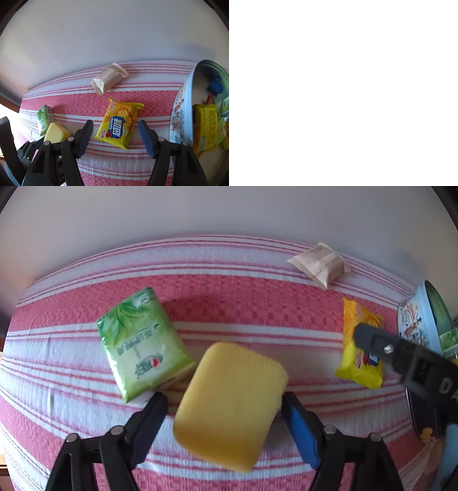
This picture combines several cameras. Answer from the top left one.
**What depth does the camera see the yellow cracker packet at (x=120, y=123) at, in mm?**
118 millimetres

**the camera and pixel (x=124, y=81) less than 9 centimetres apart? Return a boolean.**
False

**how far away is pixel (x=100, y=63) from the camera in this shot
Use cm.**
21.6 centimetres

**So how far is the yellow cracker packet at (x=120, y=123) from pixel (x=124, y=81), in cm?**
8.2 centimetres

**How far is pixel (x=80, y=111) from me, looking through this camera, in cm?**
15.8 centimetres

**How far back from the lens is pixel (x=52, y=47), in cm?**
15.7 centimetres

